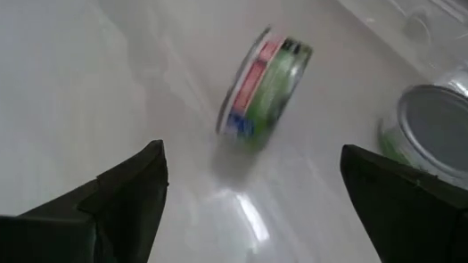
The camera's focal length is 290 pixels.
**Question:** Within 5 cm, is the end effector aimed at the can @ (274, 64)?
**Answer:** yes

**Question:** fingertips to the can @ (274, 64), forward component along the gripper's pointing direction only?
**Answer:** 5.6 cm

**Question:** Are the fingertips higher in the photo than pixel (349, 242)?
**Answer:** yes

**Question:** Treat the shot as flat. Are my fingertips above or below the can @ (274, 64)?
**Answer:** below

